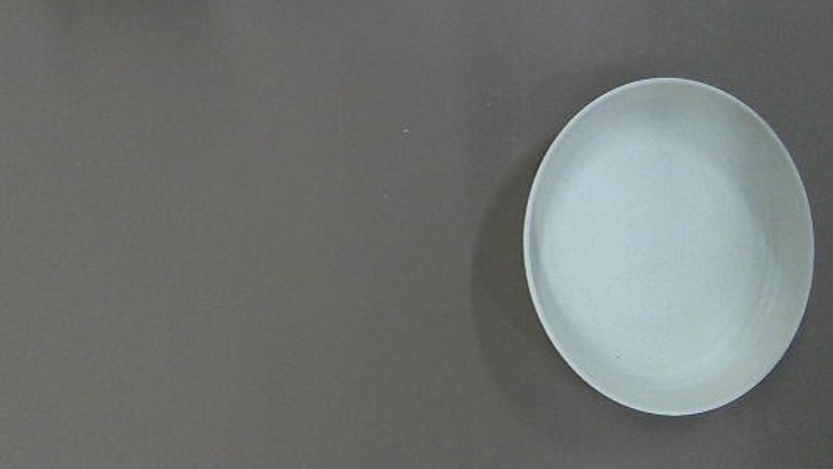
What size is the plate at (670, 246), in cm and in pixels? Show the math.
Physical span ≈ 20.3 cm
Opposite edges: (669, 78), (669, 415)
Span in pixels = 415 - 78 = 337 px
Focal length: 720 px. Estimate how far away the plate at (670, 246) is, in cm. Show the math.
Distance from the camera = focal length × physical span / span in pixels = 720 × 20.3 / 337 = 43.4 cm
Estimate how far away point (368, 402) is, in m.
0.399
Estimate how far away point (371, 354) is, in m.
0.401
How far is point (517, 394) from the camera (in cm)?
42.4
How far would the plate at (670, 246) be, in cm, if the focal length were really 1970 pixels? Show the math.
Distance from the camera = focal length × physical span / span in pixels = 1970 × 20.3 / 337 = 118.7 cm
